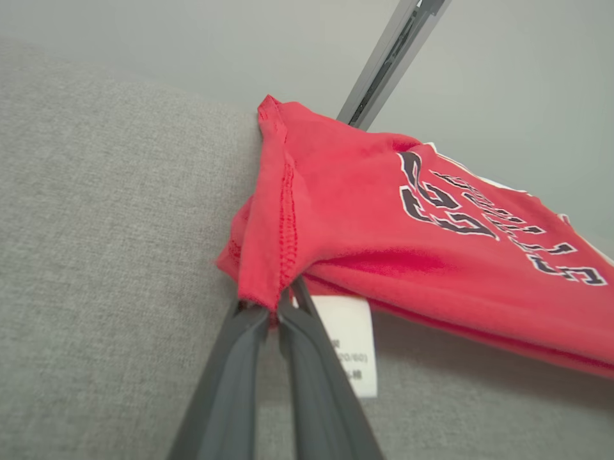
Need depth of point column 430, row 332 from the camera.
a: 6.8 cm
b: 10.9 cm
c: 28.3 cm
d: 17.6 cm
d: 17.6 cm
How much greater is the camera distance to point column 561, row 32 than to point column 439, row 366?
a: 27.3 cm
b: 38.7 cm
b: 38.7 cm
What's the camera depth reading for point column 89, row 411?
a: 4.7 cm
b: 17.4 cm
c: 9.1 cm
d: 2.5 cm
c: 9.1 cm
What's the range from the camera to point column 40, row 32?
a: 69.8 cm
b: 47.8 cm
b: 47.8 cm
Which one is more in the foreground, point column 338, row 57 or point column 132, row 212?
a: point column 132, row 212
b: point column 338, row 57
a: point column 132, row 212
